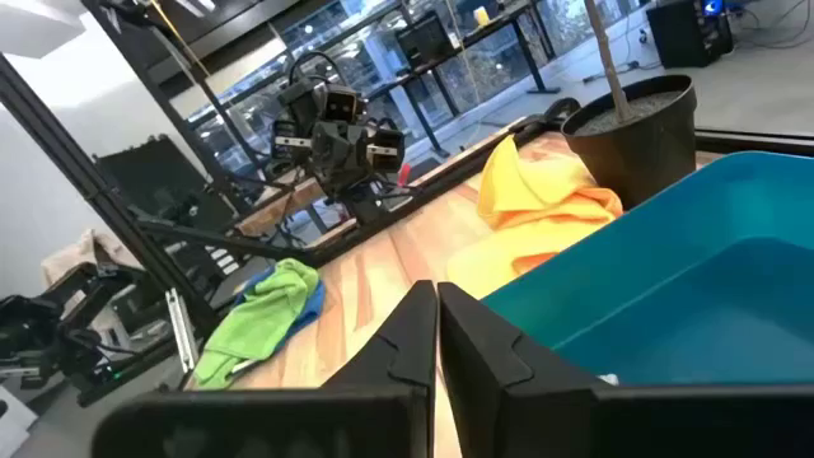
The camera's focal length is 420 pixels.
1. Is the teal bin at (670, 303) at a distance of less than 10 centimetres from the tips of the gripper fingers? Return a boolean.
false
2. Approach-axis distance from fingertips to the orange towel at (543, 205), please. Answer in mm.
326
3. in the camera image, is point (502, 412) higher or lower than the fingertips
lower
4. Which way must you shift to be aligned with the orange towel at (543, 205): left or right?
right
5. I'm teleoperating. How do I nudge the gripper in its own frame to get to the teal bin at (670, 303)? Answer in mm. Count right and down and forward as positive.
(180, 100, 165)
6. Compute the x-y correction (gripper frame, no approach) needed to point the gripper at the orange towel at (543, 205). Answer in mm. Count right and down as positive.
(133, 76)
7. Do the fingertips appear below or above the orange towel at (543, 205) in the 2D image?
below
